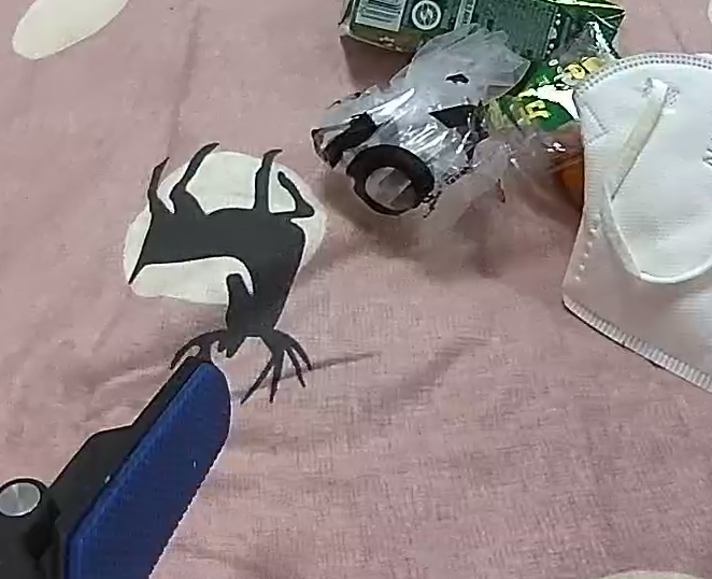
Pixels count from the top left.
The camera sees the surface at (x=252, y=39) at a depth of 0.294 m.
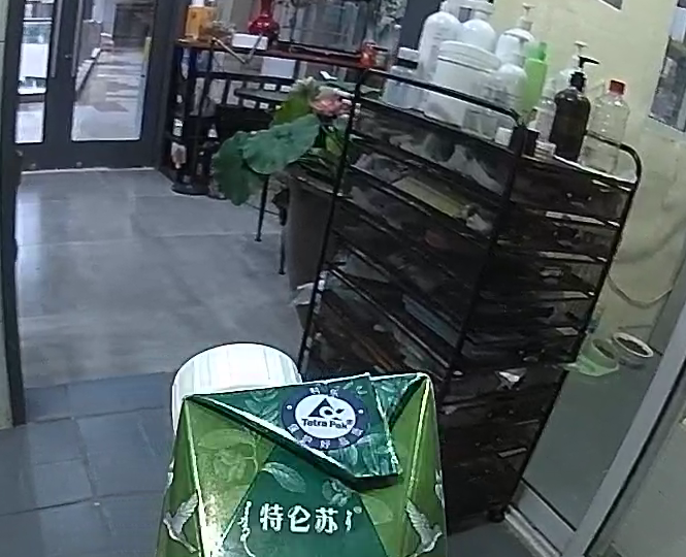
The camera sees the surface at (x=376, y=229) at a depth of 1.285 m.
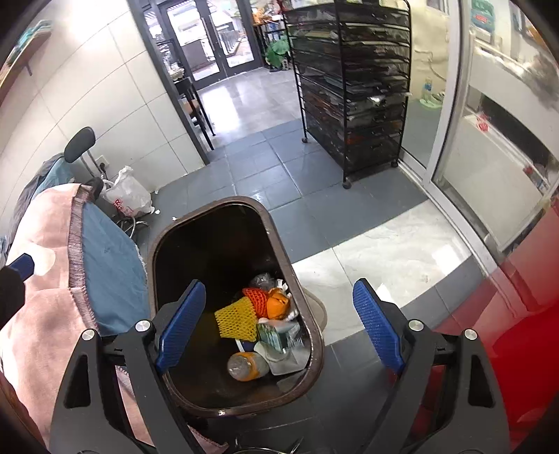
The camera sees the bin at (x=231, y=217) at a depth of 0.356 m.
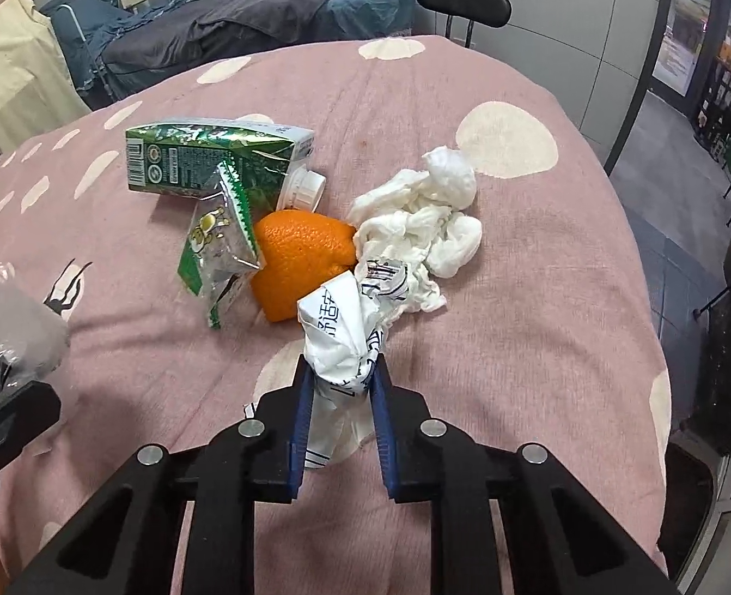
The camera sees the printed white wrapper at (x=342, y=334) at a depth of 0.106 m.
